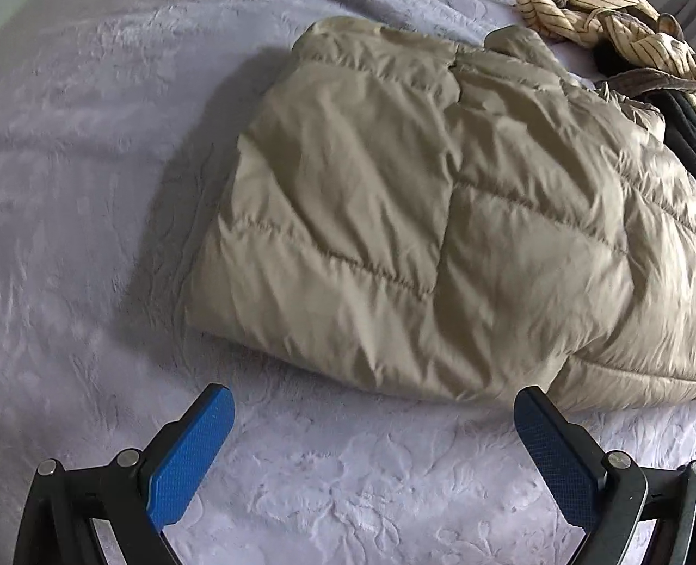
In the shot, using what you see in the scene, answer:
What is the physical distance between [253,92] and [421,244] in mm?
179

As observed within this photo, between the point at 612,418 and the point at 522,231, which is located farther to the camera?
the point at 612,418

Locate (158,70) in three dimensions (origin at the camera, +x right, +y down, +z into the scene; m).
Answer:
(-0.167, -0.181, 0.213)

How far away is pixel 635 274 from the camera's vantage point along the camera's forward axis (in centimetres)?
14.1

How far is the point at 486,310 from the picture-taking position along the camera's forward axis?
0.453 ft

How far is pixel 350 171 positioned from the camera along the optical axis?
0.15 m

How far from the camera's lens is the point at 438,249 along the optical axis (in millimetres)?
144

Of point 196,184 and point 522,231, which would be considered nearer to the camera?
point 522,231

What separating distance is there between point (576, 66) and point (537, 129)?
1.272 ft

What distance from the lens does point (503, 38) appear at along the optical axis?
0.23 m

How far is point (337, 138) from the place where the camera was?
148 millimetres

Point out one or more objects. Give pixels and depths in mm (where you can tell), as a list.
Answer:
- beige quilted puffer jacket (455, 212): 146 mm
- lilac bedspread (69, 190)

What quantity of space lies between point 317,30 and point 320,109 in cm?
10.1

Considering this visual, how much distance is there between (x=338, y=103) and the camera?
0.15 m

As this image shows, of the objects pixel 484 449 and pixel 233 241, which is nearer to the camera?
pixel 233 241

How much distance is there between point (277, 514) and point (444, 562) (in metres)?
0.11

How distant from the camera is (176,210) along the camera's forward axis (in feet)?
0.61

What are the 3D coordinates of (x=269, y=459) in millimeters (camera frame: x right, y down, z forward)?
(-43, 92, 155)
